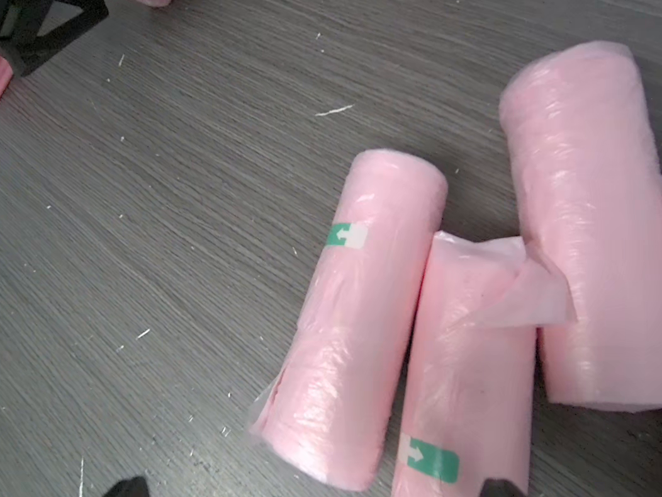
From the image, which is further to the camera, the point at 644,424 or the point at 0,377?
the point at 0,377

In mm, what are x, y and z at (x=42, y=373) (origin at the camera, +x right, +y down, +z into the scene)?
(-191, 77, 272)

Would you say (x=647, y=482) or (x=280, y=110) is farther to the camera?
(x=280, y=110)

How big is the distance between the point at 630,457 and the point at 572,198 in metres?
0.103

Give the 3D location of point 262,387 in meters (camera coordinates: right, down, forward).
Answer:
(-0.038, 0.071, 0.228)

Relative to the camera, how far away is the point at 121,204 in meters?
0.292

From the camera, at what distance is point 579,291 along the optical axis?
159 millimetres

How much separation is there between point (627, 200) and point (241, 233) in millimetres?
192

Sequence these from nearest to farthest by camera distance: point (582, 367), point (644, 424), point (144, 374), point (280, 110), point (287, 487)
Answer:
1. point (582, 367)
2. point (644, 424)
3. point (287, 487)
4. point (144, 374)
5. point (280, 110)

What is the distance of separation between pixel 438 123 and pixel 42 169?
0.975ft

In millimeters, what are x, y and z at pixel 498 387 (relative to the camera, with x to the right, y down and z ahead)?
(61, 48, 156)

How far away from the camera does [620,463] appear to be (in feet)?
0.579

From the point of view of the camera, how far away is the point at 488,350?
15.8cm

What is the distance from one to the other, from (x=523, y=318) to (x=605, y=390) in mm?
34

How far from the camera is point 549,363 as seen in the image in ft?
0.531

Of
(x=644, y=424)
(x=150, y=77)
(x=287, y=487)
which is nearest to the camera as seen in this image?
(x=644, y=424)

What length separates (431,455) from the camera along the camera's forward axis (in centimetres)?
15.6

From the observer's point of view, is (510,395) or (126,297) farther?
(126,297)

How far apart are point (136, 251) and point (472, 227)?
0.210 metres

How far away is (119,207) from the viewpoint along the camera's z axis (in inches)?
11.49

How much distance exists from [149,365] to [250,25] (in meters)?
0.226

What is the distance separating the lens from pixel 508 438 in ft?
0.502

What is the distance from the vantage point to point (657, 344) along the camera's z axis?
149 millimetres
